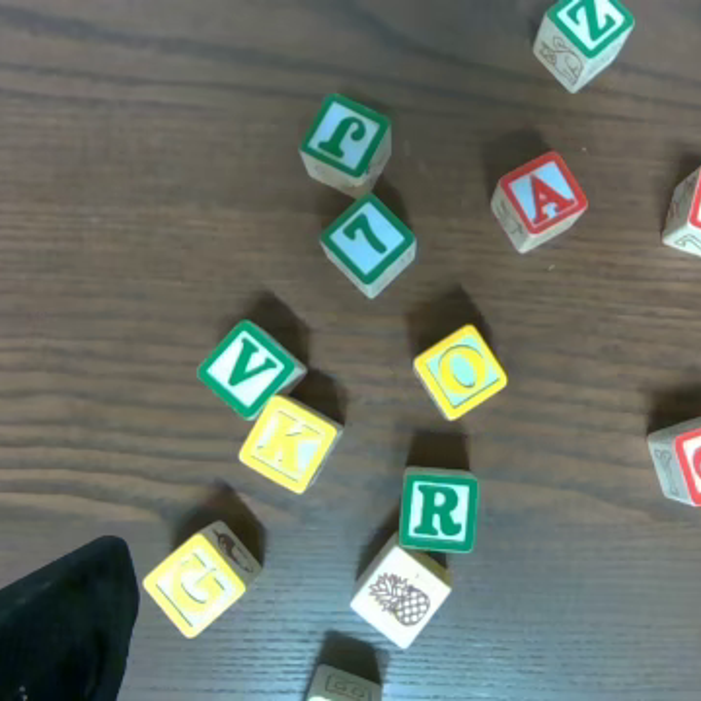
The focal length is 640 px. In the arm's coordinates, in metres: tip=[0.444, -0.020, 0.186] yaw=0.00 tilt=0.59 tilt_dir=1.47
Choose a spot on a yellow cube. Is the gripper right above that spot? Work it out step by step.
Yellow cube: at (458, 368)
Spot straight below the gripper: (406, 486)
Gap right in the image: about 0.021 m
Gap up in the image: about 0.047 m
Image right, in the arm's axes = (cos(yaw), sin(yaw)) = (cos(0.00), sin(0.00)) = (1.000, 0.000)
Image up, in the arm's axes = (-sin(yaw), cos(yaw)) = (0.000, 1.000)
Move = gap right * image right + gap up * image up = 0.021 * (1.000, 0.000) + 0.047 * (0.000, 1.000) = (0.021, 0.047) m
Target = tip + move = (0.444, -0.020) + (0.021, 0.047) = (0.465, 0.027) m
Length of the move = sqrt(0.021^2 + 0.047^2) = 0.051 m
Lined up (within 0.02 m)? 0.051 >= 0.02, so no
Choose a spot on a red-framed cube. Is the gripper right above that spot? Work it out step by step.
Red-framed cube: at (540, 203)
Spot straight below the gripper: (406, 486)
Gap right in the image: about 0.055 m
Gap up in the image: about 0.118 m
Image right, in the arm's axes = (cos(yaw), sin(yaw)) = (cos(0.00), sin(0.00)) = (1.000, 0.000)
Image up, in the arm's axes = (-sin(yaw), cos(yaw)) = (0.000, 1.000)
Move = gap right * image right + gap up * image up = 0.055 * (1.000, 0.000) + 0.118 * (0.000, 1.000) = (0.055, 0.118) m
Target = tip + move = (0.444, -0.020) + (0.055, 0.118) = (0.499, 0.098) m
Length of the move = sqrt(0.055^2 + 0.118^2) = 0.130 m
Lined up (within 0.02 m)? 0.130 >= 0.02, so no
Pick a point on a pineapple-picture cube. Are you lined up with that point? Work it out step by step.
Pineapple-picture cube: at (405, 583)
Spot straight below the gripper: (406, 486)
Gap right in the image: about 0.000 m
Gap up in the image: about -0.038 m
Image right, in the arm's axes = (cos(yaw), sin(yaw)) = (cos(0.00), sin(0.00)) = (1.000, 0.000)
Image up, in the arm's axes = (-sin(yaw), cos(yaw)) = (0.000, 1.000)
Move = gap right * image right + gap up * image up = 0.000 * (1.000, 0.000) + (-0.038) * (0.000, 1.000) = (0.000, -0.038) m
Target = tip + move = (0.444, -0.020) + (0.000, -0.038) = (0.444, -0.058) m
Length of the move = sqrt(0.000^2 + (-0.038)^2) = 0.038 m
Lined up (within 0.02 m)? 0.038 >= 0.02, so no
